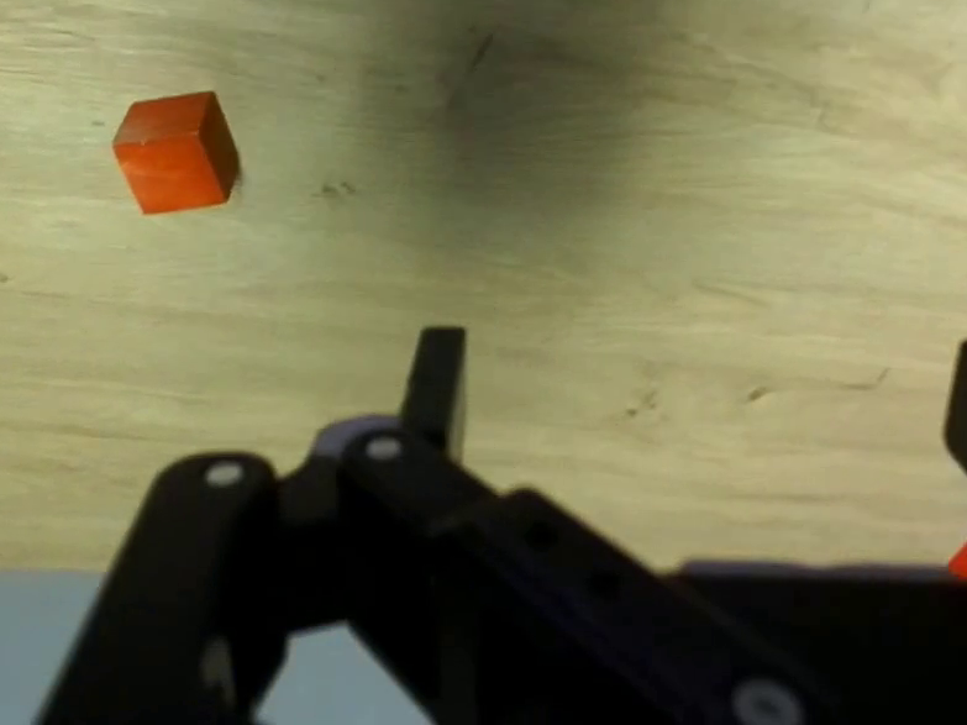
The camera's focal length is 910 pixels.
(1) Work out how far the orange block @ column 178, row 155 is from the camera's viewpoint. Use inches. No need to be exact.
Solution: Approx. 15in.
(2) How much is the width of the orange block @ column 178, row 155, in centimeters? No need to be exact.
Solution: Approx. 5cm.
